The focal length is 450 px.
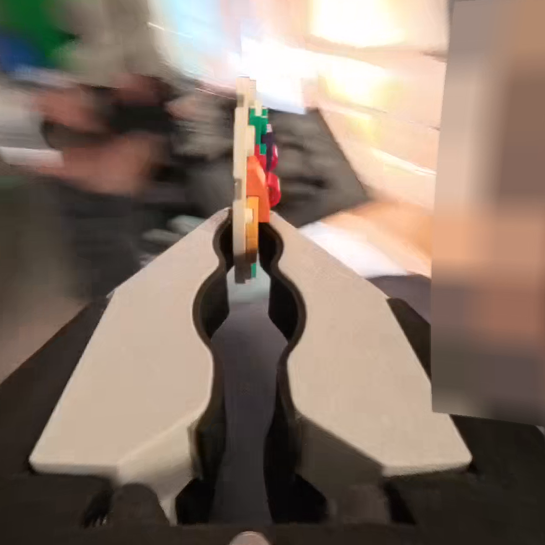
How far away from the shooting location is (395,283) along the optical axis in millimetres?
385

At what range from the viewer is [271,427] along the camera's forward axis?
215 millimetres

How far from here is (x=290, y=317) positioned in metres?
0.10

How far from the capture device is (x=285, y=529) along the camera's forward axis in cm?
5.4

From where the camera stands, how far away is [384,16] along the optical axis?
4.68 meters

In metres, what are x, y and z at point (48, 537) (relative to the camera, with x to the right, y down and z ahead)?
(-0.028, 0.033, 0.056)

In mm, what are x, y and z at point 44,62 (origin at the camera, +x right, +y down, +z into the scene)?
(-204, -186, 381)

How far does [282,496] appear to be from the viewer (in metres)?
0.18

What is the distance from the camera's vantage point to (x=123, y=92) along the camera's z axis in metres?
0.27

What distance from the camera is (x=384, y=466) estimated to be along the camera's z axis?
65 mm

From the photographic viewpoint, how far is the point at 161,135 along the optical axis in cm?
30.3
